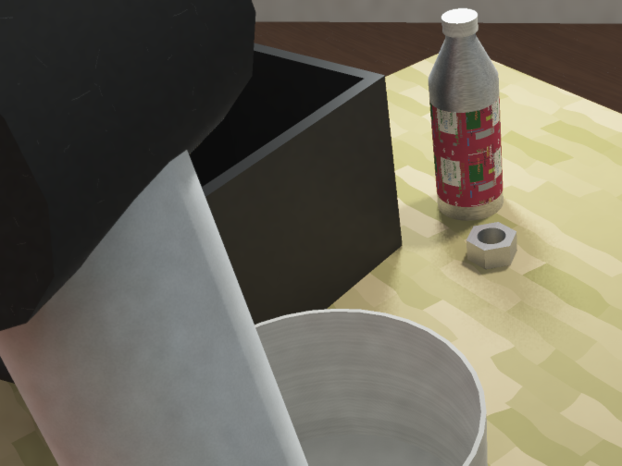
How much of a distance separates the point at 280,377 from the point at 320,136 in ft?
0.659

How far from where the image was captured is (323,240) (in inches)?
35.34

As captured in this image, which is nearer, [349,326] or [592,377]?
[349,326]

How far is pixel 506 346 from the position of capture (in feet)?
2.820

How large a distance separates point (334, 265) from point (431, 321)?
93mm

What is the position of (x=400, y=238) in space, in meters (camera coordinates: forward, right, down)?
(0.985, 0.080, 0.005)

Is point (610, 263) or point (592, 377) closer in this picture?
point (592, 377)

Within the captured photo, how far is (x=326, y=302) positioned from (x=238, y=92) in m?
0.560

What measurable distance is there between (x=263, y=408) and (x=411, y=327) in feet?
1.114

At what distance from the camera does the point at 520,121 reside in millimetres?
1149

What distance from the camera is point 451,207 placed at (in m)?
1.010

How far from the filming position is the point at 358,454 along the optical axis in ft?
2.555

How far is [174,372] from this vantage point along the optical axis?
1.164 ft

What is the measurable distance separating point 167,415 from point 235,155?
28.52 inches

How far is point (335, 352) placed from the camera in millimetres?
756

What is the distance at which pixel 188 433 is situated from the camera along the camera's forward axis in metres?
0.365

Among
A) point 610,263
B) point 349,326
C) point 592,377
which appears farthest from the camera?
point 610,263

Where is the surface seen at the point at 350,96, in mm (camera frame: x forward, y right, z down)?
(874, 31, -108)

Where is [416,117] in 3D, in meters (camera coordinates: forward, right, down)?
(1.185, 0.114, -0.124)

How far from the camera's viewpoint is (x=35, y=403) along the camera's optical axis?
1.207ft

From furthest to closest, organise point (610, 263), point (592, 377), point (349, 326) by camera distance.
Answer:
point (610, 263), point (592, 377), point (349, 326)

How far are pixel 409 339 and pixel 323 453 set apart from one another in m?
0.119
